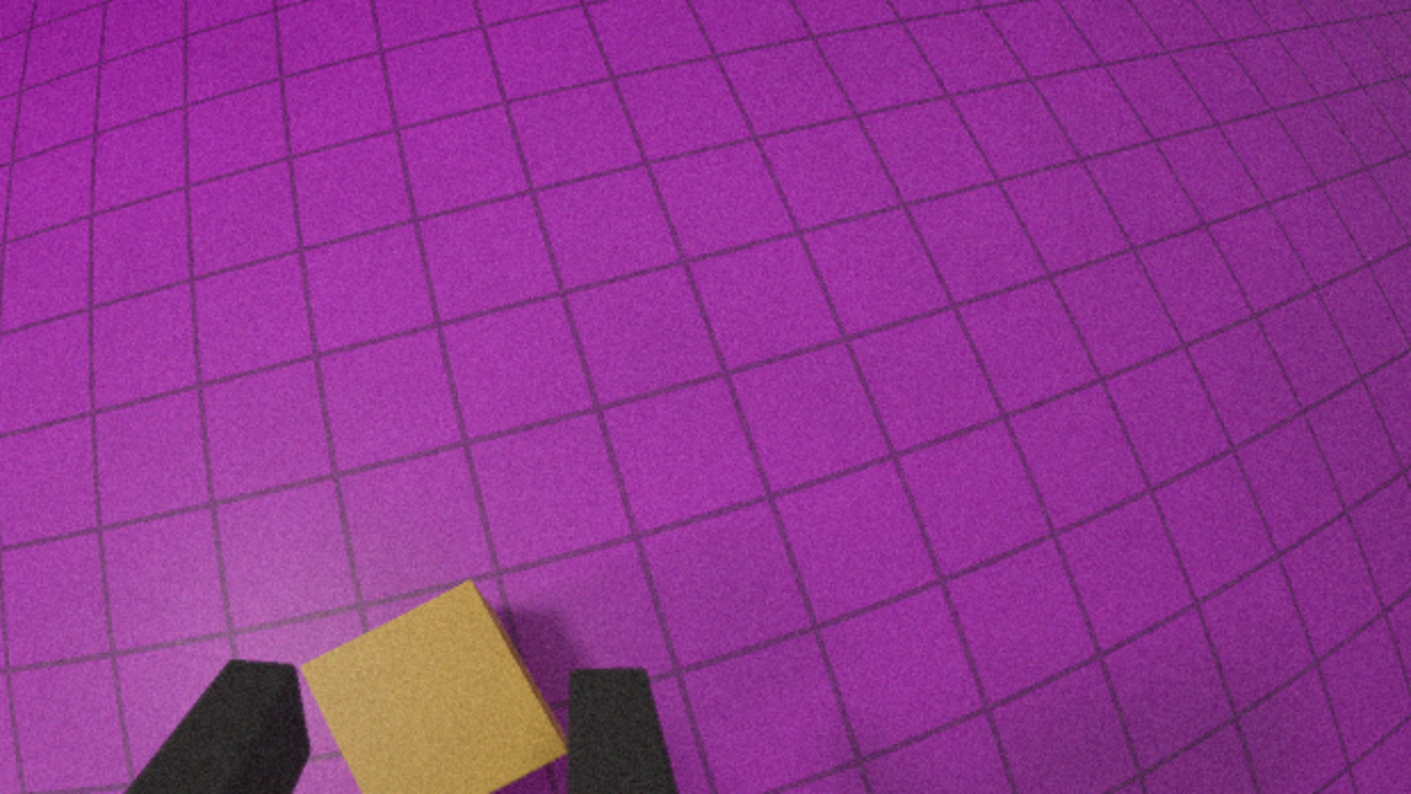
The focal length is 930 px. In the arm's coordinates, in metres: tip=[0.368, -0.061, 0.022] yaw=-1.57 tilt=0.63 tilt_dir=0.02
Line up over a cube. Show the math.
Cube: pixel (434, 710)
Where the gripper would land if it went straight down: (505, 729)
Error right in the picture ≈ -0.013 m
Error up in the picture ≈ 0.003 m
Picture right, in the arm's axes = (cos(yaw), sin(yaw)) = (cos(-1.57), sin(-1.57)) = (0.001, -1.000)
Picture up, in the arm's axes = (-sin(yaw), cos(yaw)) = (1.000, 0.001)
Move = error right · picture right + error up · picture up = -0.013 · (0.001, -1.000) + 0.003 · (1.000, 0.001) = (0.003, 0.013) m
New position = tip + move = (0.368, -0.061) + (0.003, 0.013) = (0.371, -0.048) m
Distance to move = √(0.003² + 0.013²) = 0.013 m
Lined up before the move (within 0.02 m)? 0.013 < 0.02, so yes
